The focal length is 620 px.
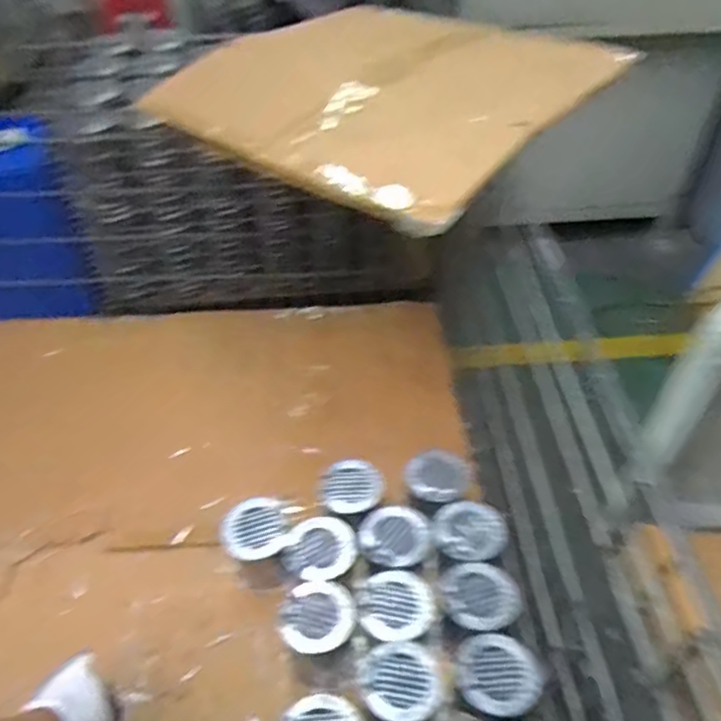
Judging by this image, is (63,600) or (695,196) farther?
(695,196)

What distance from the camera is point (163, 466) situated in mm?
1054

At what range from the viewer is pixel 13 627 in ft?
2.80

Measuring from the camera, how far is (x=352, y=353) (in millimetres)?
1260

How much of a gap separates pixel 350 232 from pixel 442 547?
1013mm

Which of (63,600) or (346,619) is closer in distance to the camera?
(346,619)

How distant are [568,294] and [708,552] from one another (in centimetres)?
190.6

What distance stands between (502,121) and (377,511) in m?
0.65

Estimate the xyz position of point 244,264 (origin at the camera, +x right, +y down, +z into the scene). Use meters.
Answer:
(-0.323, -0.267, 1.713)

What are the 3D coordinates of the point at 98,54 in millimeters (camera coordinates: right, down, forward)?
(-680, -793, 1602)

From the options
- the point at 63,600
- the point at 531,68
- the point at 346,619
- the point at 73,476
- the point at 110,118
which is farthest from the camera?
the point at 110,118

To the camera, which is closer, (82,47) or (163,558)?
(163,558)

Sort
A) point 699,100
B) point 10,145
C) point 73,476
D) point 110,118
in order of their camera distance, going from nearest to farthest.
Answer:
point 73,476 < point 110,118 < point 10,145 < point 699,100

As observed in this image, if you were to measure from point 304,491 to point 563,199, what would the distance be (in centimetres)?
152.4

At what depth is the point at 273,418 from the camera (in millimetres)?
1159

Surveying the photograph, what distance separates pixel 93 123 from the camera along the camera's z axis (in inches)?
54.59

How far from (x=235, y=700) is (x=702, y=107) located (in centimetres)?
205.3

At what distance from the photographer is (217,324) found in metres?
1.33

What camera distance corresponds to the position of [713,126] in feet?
6.35

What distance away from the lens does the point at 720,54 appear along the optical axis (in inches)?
71.63

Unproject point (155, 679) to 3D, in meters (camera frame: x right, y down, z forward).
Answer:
(-0.267, 0.415, 0.804)

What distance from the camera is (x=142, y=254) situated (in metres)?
1.62

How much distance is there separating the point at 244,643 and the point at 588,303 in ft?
6.10
